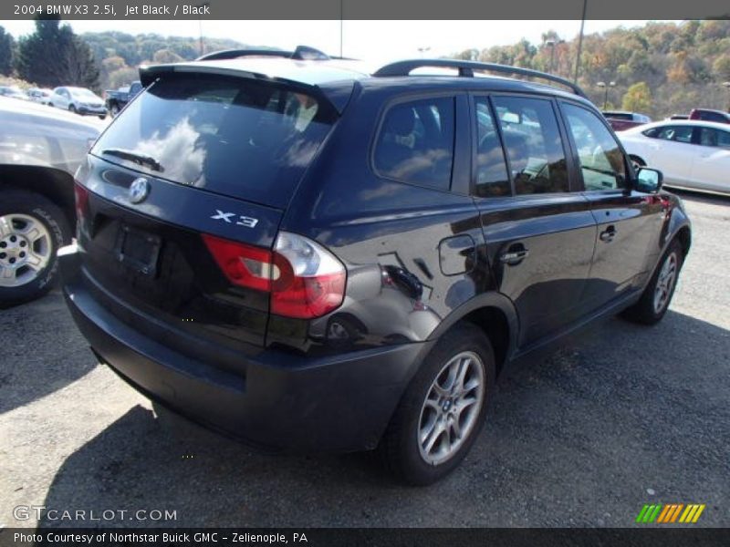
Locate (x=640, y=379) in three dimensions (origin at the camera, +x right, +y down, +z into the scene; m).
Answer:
(1.88, 0.73, 3.87)

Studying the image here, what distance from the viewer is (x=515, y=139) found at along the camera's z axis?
9.52ft

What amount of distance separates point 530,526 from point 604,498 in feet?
1.53

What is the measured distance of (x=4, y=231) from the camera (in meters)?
4.02

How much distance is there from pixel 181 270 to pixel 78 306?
2.63ft

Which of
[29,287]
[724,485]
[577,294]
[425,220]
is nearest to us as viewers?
[425,220]

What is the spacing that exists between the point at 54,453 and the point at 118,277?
3.04 ft

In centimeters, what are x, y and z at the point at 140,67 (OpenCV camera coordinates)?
(-111, -102, 280)

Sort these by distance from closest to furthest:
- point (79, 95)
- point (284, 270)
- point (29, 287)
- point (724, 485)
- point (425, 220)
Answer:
point (284, 270), point (425, 220), point (724, 485), point (29, 287), point (79, 95)

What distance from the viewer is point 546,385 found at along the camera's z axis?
370cm

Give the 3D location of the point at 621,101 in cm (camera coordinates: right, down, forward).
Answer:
(3476, -2328, 7675)

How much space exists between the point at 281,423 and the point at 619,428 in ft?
7.10

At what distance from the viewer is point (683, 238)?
4930 millimetres

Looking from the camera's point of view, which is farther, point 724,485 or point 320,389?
point 724,485

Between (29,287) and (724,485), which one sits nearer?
(724,485)

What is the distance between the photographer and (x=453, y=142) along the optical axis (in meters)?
2.54

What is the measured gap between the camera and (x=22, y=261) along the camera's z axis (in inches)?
163

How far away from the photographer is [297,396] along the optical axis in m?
1.98

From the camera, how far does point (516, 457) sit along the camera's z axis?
291 centimetres

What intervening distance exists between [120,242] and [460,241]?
145 centimetres

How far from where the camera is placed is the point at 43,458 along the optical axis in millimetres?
2615

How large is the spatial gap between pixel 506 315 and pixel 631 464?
105cm
